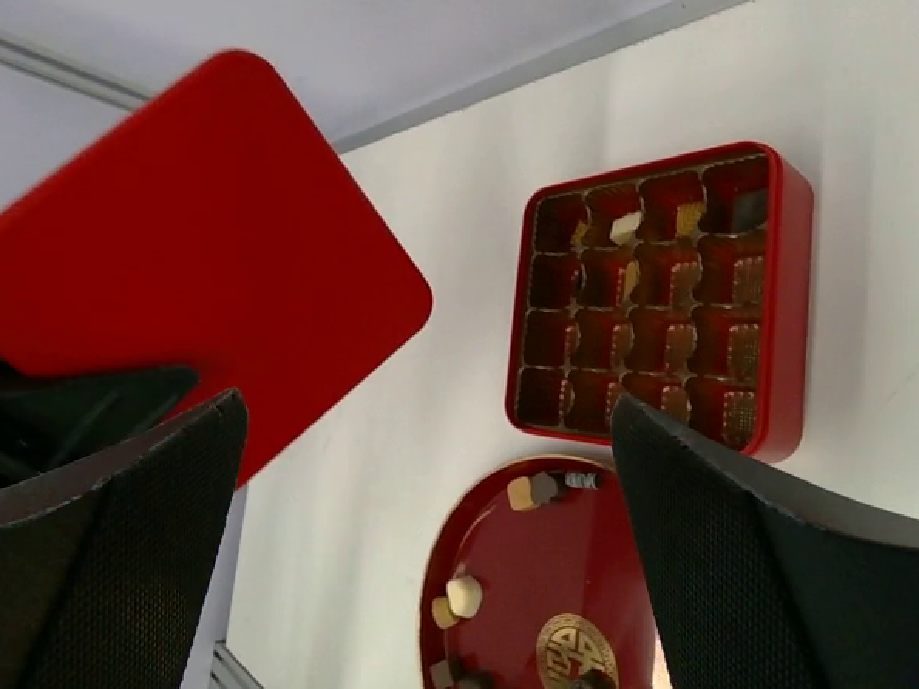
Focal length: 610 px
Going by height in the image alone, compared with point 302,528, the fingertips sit higher.
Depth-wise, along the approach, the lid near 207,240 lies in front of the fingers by 14 cm.
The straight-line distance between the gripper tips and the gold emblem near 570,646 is 37 cm.
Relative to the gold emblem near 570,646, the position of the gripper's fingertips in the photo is higher.
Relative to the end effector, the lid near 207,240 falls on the left.
